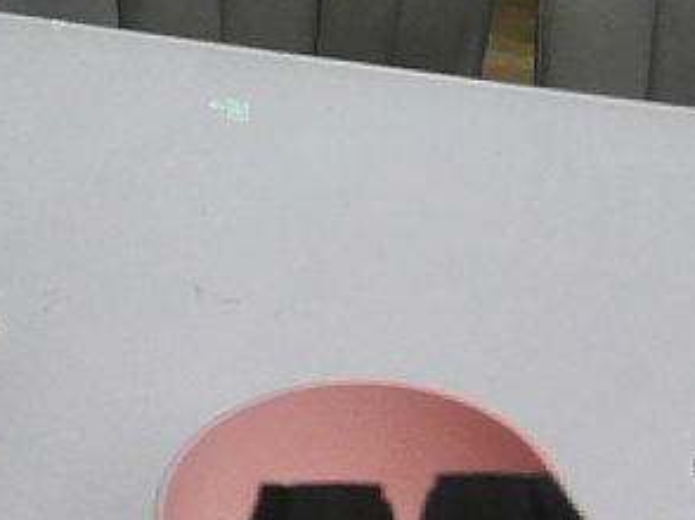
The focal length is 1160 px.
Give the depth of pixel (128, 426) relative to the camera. approximately 50.5 centimetres
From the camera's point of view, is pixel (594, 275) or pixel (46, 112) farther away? pixel (46, 112)
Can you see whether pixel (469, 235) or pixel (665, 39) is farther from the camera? pixel (665, 39)
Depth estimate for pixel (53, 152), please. approximately 76.9 centimetres
